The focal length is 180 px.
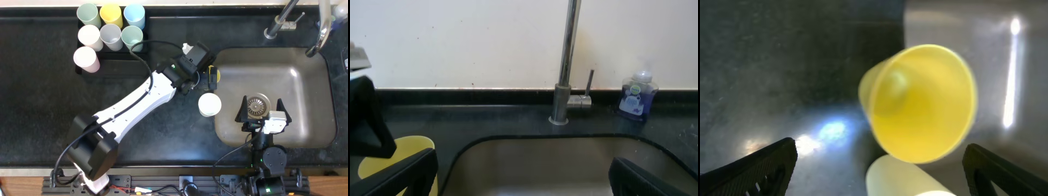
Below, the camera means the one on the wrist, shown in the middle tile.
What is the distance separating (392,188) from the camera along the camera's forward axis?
65 mm

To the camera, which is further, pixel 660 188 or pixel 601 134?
pixel 601 134

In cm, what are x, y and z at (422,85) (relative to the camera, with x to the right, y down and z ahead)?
(-24.0, -3.5, 42.0)

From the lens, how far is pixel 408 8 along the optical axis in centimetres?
35.3

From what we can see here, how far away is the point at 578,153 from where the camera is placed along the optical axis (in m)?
0.34

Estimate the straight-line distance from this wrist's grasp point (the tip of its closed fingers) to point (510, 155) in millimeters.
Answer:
248

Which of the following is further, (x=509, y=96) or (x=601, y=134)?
(x=509, y=96)

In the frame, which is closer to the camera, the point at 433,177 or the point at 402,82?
the point at 433,177

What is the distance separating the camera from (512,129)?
0.35 m

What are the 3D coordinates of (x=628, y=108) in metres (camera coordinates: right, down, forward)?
(0.239, 0.021, 0.403)

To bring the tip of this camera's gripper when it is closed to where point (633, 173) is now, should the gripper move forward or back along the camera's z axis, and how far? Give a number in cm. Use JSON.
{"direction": "back", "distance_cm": 2.1}

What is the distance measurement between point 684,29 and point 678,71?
10.1 cm

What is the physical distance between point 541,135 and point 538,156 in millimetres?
39

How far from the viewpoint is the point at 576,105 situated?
0.37 m

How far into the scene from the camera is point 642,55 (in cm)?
42.5

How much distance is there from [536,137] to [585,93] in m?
0.14

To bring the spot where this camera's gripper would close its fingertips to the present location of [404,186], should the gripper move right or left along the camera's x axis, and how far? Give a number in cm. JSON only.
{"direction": "left", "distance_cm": 4.9}

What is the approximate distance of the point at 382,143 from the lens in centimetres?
16.9

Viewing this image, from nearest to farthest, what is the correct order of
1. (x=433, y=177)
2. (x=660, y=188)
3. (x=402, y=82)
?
(x=660, y=188), (x=433, y=177), (x=402, y=82)

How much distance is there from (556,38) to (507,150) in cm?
26.0

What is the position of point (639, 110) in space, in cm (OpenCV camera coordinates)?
(25.5, 2.3, 39.2)

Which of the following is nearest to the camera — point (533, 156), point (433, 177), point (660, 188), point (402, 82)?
point (660, 188)

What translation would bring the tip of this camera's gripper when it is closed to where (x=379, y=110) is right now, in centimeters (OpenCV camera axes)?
(-14.0, -1.9, 7.1)

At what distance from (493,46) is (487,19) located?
5.5 centimetres

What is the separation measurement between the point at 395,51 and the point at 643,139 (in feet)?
1.80

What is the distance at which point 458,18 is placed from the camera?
1.198 ft

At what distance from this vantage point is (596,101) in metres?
0.45
